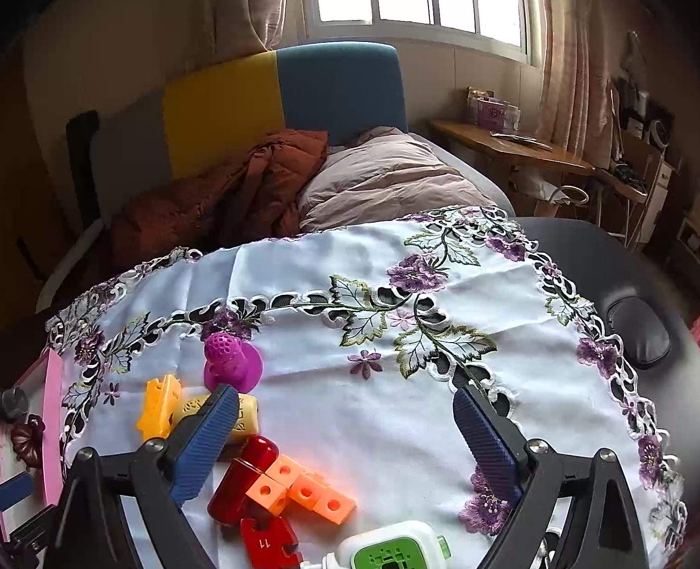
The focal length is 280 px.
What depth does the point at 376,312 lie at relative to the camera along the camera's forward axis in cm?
26.9

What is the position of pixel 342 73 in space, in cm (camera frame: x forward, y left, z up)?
(67.1, 1.9, 64.4)

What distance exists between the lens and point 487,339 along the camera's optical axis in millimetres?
235

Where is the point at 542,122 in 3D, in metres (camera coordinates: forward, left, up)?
(0.964, -0.940, 0.820)

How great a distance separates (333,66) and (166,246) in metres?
0.686

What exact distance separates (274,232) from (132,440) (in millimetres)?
443

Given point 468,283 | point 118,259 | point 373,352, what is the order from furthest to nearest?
point 118,259, point 468,283, point 373,352

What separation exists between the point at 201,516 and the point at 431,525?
0.163 metres

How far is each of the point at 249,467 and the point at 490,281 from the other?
0.970ft

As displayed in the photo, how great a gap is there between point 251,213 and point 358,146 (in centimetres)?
39.5

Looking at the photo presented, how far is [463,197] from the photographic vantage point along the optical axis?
18.06 inches

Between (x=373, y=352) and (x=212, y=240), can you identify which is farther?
(x=212, y=240)

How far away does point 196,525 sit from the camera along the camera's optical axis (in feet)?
0.398

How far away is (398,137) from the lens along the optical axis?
672 mm

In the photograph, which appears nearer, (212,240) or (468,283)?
(468,283)

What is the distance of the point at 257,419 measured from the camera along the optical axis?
0.193 m

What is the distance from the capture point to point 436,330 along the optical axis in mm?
250

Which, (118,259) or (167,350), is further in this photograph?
(118,259)

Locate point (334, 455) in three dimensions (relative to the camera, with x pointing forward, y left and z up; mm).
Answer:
(172, 11, -121)

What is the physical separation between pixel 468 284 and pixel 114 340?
43.6cm

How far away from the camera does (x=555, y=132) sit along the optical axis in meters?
0.957

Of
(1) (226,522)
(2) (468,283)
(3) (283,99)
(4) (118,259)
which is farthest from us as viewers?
(3) (283,99)

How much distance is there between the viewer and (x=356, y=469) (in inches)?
6.43
